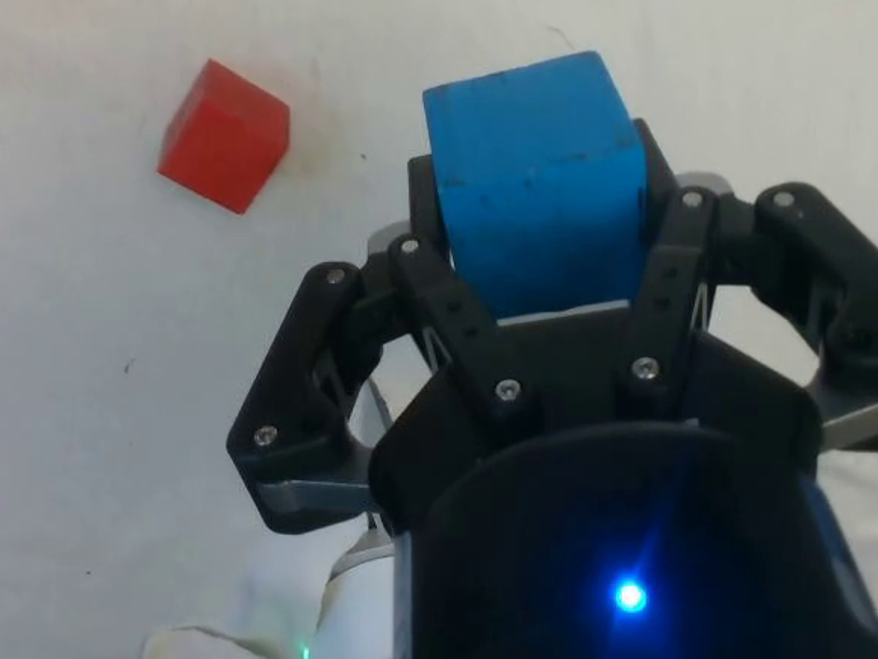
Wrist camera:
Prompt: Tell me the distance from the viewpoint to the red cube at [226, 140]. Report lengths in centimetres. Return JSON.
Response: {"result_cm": 45.9}

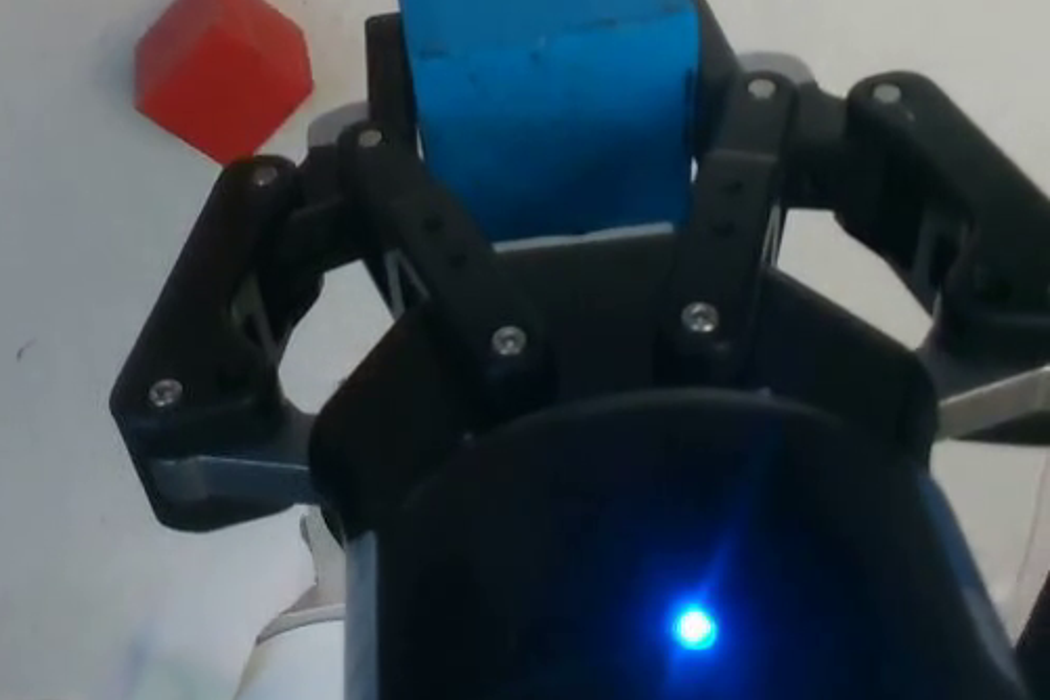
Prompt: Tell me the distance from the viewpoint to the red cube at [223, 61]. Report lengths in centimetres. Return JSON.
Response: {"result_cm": 46.9}

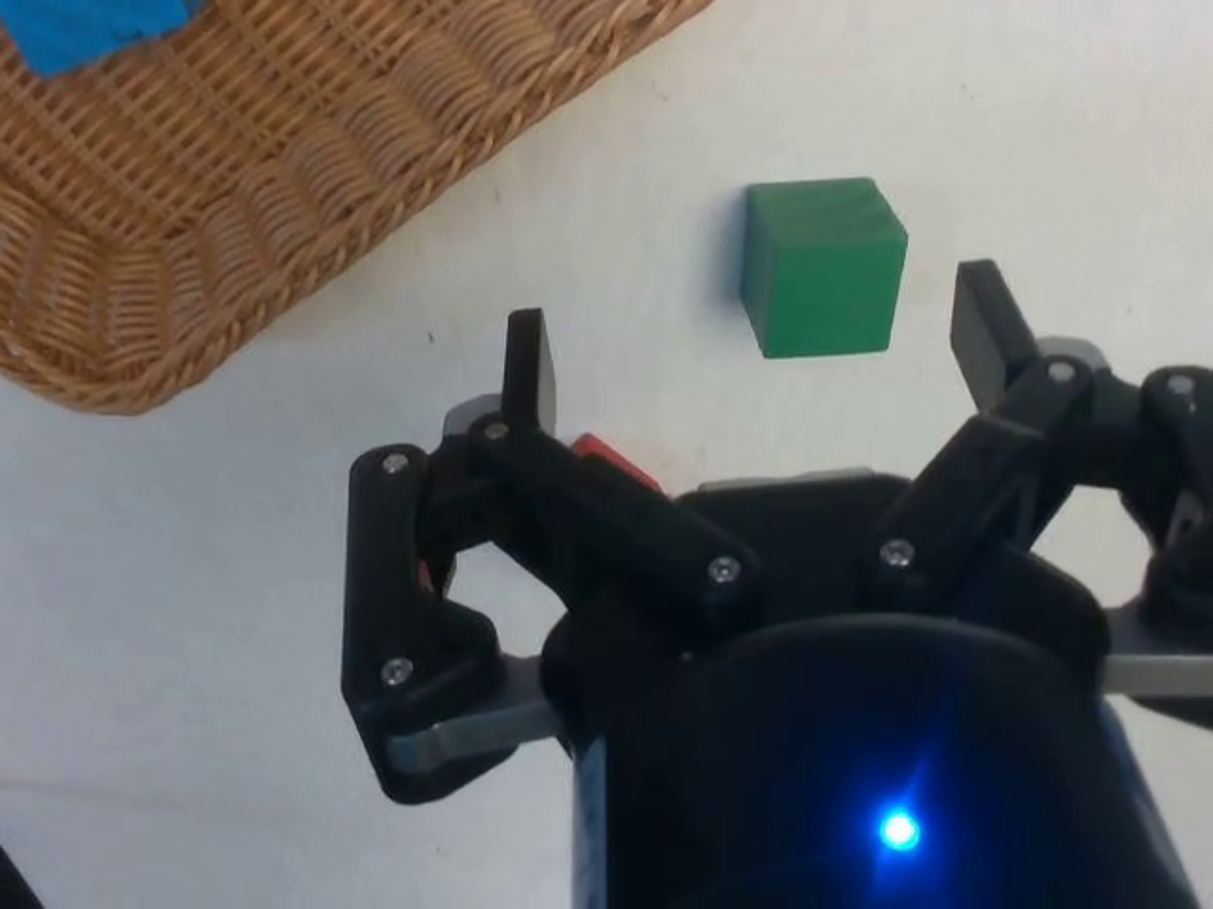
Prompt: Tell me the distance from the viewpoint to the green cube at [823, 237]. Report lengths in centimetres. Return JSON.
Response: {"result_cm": 41.1}

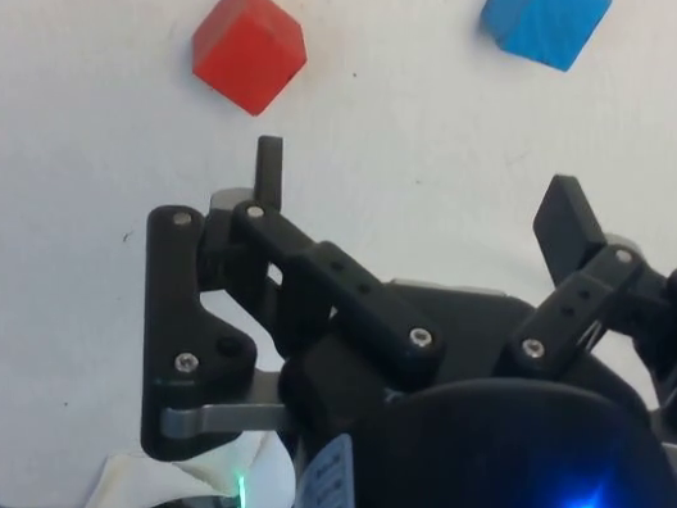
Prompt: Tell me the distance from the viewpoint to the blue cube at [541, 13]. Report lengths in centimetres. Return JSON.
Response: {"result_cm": 45.2}

